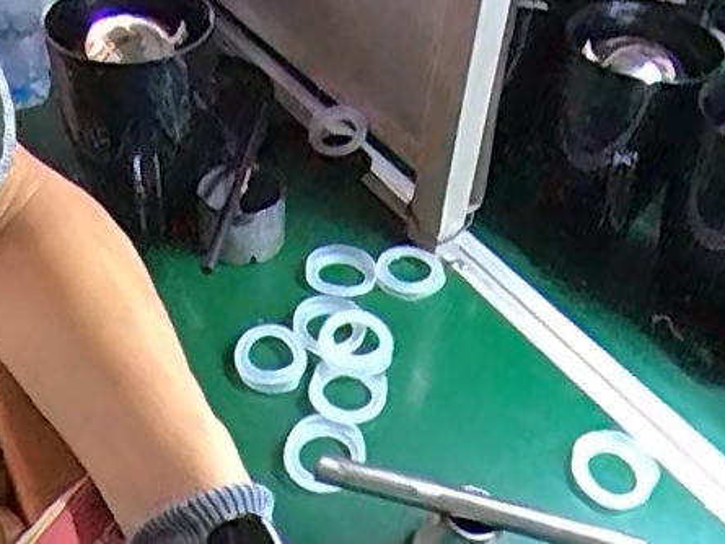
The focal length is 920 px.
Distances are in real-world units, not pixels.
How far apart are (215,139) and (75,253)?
0.406m

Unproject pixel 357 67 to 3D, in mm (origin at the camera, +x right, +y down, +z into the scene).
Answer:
(-5, -200, 901)

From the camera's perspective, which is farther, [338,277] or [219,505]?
[338,277]

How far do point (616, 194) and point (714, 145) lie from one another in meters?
0.150

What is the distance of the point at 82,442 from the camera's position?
36.9 centimetres

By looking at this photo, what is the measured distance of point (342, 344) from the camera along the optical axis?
0.714m

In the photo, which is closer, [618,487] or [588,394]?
[618,487]

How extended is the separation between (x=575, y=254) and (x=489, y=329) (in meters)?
0.256

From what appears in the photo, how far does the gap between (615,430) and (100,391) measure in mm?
434

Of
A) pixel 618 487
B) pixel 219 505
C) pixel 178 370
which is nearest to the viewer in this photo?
pixel 219 505

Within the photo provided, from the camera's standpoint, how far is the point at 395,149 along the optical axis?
2.911 feet

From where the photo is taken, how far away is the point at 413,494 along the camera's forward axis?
561 mm

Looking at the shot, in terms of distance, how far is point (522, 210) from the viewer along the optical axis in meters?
1.016

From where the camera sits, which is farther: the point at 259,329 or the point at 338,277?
the point at 338,277

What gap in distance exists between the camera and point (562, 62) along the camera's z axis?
80.0 centimetres

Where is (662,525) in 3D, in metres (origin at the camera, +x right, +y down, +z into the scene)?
(0.204, 0.173, 0.634)

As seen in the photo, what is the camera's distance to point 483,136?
0.720 metres

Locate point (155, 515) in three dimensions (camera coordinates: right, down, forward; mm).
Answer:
(-77, 91, 341)

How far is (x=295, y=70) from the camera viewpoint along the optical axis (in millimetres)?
1005

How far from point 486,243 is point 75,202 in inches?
18.78

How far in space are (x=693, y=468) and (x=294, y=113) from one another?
517 millimetres

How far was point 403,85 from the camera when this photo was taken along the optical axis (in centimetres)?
82.9

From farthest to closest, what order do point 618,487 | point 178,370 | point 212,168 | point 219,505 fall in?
point 212,168
point 618,487
point 178,370
point 219,505
